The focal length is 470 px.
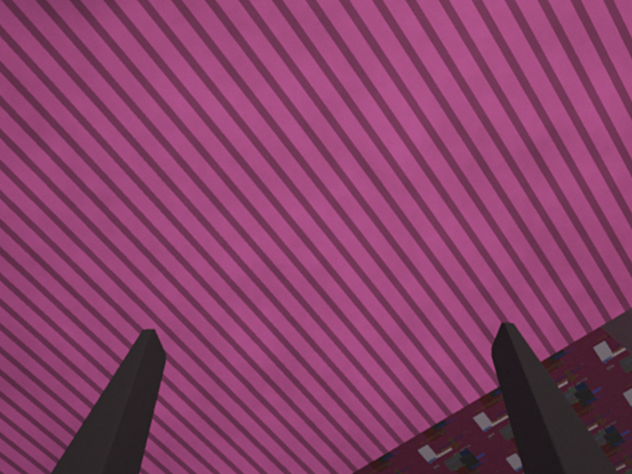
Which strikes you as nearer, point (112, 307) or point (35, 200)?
point (35, 200)

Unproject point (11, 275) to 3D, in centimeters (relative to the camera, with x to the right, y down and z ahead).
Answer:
(-22.8, 2.9, 35.4)

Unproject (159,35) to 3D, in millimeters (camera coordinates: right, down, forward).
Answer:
(-99, -128, 301)

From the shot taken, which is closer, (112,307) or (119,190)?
(119,190)

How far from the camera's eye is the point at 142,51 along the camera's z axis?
0.997ft

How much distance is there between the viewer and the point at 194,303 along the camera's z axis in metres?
0.363

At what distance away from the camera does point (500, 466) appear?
1.624m

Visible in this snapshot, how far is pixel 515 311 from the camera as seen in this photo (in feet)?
1.206

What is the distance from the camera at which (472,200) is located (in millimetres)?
337

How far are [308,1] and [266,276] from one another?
0.190 m

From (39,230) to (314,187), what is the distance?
0.663 feet

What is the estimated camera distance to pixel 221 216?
1.117 ft

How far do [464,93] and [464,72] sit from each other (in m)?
0.013

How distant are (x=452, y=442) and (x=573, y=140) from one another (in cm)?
150.8

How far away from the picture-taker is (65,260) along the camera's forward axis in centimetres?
35.1

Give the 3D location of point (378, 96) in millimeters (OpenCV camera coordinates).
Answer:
(42, -93, 314)

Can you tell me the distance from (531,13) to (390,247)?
177mm

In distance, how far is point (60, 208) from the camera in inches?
13.29

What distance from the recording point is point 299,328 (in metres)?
0.371

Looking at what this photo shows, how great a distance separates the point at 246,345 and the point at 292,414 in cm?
7.7
